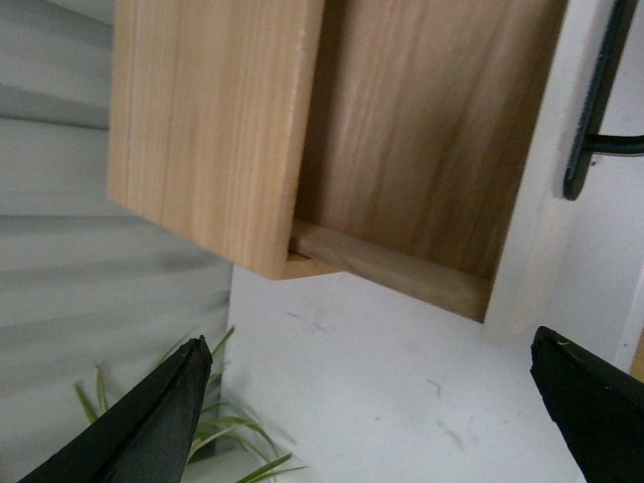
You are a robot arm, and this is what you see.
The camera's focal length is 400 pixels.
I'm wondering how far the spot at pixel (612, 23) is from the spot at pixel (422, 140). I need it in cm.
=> 11.2 centimeters
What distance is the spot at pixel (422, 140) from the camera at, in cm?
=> 24.6 centimeters
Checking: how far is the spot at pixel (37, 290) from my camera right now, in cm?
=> 41.2 centimeters
